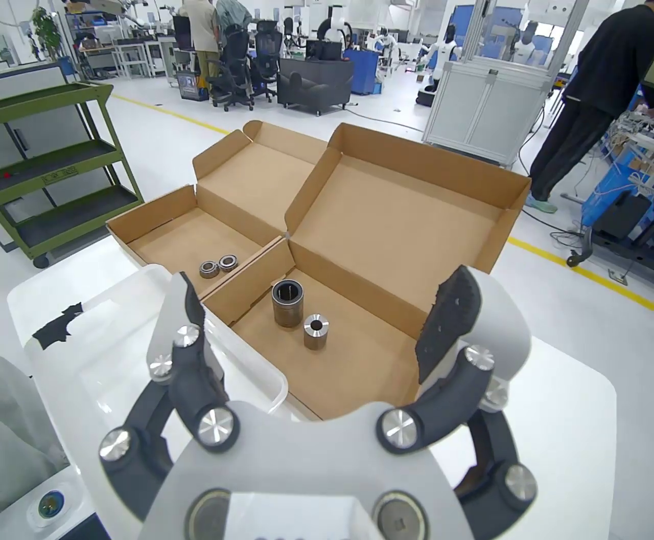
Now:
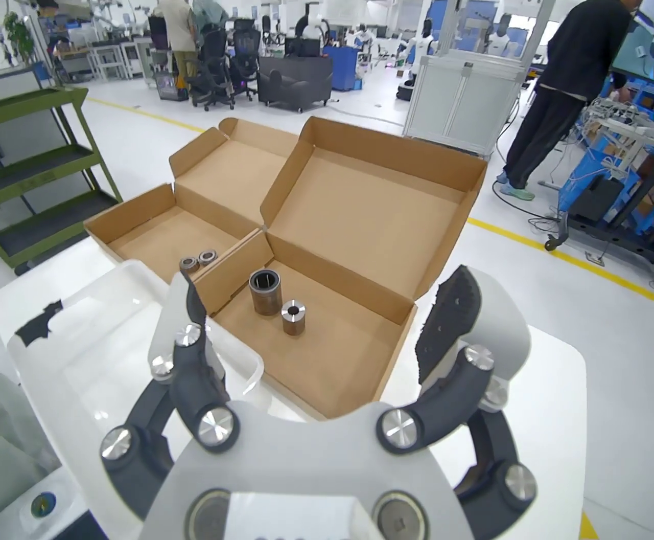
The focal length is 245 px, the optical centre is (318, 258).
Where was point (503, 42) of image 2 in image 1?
[528, 50]
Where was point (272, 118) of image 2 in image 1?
[291, 121]
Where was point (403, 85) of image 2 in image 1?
[424, 90]
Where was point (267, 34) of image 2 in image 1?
[289, 36]
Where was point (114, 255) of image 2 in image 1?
[135, 257]
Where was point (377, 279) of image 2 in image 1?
[404, 297]
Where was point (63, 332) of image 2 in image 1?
[80, 335]
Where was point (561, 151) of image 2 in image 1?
[586, 164]
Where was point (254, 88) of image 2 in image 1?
[274, 89]
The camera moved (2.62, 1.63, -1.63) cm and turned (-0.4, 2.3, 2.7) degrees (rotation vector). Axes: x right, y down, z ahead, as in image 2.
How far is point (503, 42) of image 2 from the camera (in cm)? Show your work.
Same point in image 1: (528, 50)
Lens distortion: too large to triangulate
Depth ~ 208.5 cm
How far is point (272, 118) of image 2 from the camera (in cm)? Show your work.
Same point in image 1: (291, 121)
Lens distortion: small
Without the rotation = (291, 121) rotated by (0.4, -2.3, -2.7) degrees = (274, 120)
Parallax in x = 274 - 272 = 2 px, too small to triangulate
Depth ~ 300.8 cm
